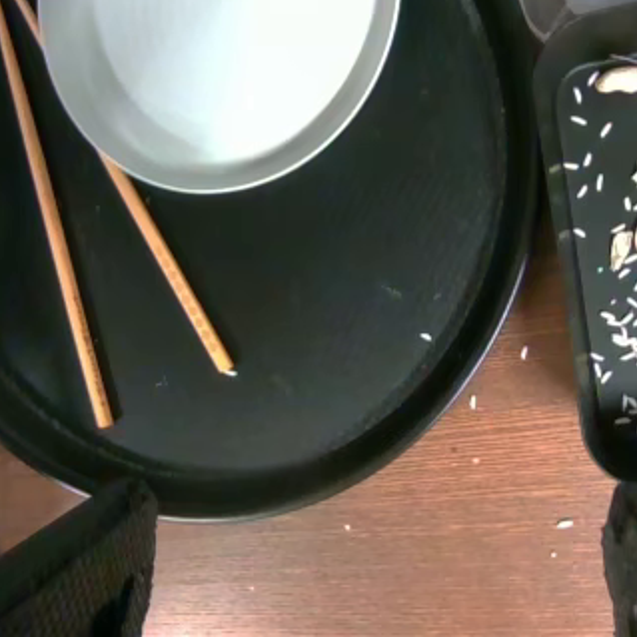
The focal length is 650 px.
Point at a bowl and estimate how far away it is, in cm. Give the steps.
Position in the image: (218, 18)
Edge pixels: (46, 55), (386, 55)
Size in pixels = 386 - 46 = 340 px
Actual size ≈ 17.4 cm
Depth = focal length * actual size / size in pixels = 650 * 17.4 / 340 = 33.3 cm
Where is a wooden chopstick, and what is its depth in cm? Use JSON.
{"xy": [68, 284], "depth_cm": 35.2}
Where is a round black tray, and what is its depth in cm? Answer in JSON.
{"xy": [356, 256], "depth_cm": 31.6}
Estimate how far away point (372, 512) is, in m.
0.327
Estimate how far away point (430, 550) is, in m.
0.321
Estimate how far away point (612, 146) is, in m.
0.284
